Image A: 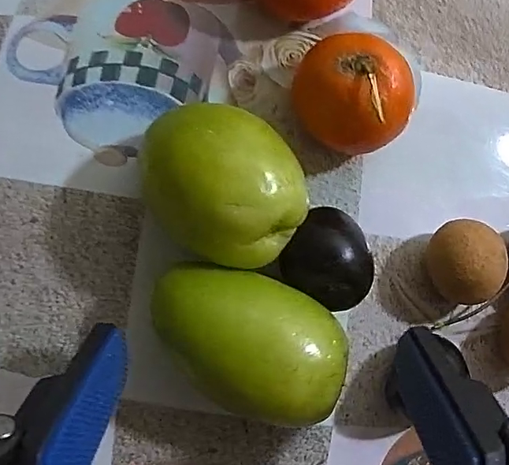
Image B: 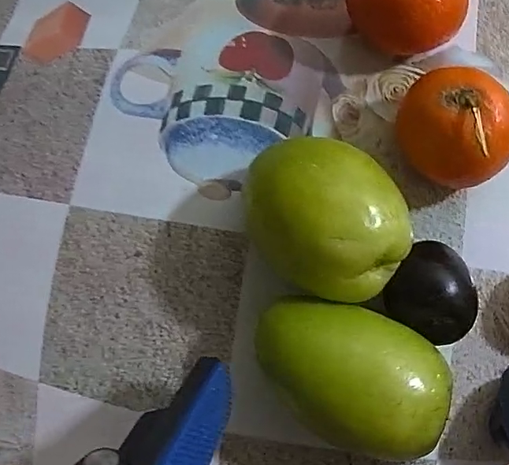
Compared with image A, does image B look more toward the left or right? left
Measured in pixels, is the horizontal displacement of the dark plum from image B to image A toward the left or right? left
